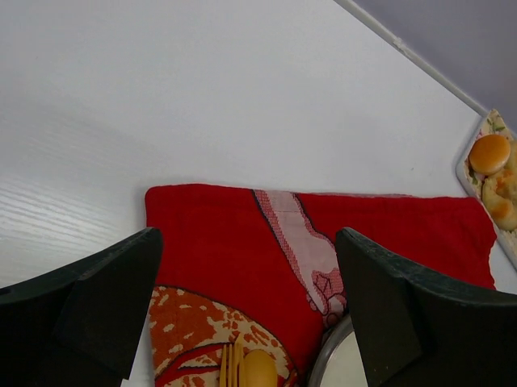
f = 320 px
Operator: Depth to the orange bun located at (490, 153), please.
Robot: Roughly 0.528 metres from the viewpoint.
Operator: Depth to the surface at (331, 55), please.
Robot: Roughly 0.430 metres from the viewpoint.
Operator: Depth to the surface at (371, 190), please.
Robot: Roughly 0.420 metres from the viewpoint.
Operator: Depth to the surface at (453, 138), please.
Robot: Roughly 0.550 metres from the viewpoint.
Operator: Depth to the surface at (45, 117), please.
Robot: Roughly 0.249 metres from the viewpoint.
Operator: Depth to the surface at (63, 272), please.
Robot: Roughly 0.090 metres from the viewpoint.
